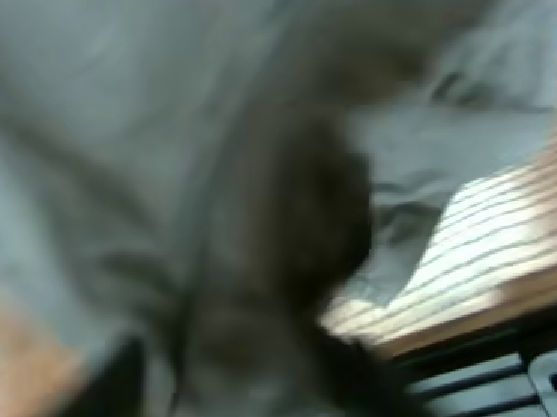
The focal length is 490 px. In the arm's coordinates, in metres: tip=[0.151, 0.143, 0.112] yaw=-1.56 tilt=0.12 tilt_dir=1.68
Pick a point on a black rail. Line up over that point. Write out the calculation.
Black rail: pixel (490, 344)
Going straight down, the gripper lands at: (280, 143)
Gap right in the image ≈ 0.096 m
Gap up in the image ≈ -0.084 m
Image right, in the arm's axes = (cos(yaw), sin(yaw)) = (cos(-1.56), sin(-1.56)) = (0.011, -1.000)
Image up, in the arm's axes = (-sin(yaw), cos(yaw)) = (1.000, 0.011)
Move = gap right × image right + gap up × image up = 0.096 × (0.011, -1.000) + (-0.084) × (1.000, 0.011) = (-0.083, -0.097) m
Target = tip + move = (0.151, 0.143) + (-0.083, -0.097) = (0.068, 0.046) m
Distance to move = √((-0.083)² + (-0.097)²) = 0.128 m
Lined up to begin with (within 0.02 m)? 0.128 ≥ 0.02, so no
